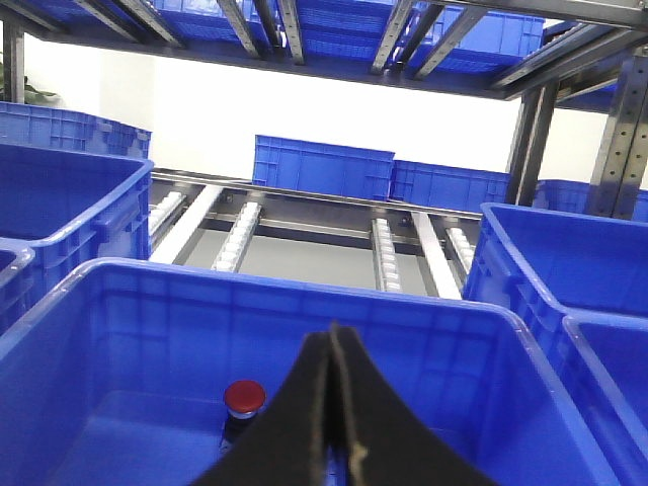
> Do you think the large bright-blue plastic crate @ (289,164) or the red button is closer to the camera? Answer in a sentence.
When the large bright-blue plastic crate @ (289,164) and the red button are compared by distance to the camera, the closer is the red button.
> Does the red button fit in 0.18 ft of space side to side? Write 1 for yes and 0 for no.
1
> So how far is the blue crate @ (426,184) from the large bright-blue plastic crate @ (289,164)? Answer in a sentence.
The blue crate @ (426,184) and the large bright-blue plastic crate @ (289,164) sit about 2.0 ft from each other.
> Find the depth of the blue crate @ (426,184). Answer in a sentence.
From the viewpoint of this photo, the blue crate @ (426,184) is 6.2 ft away.
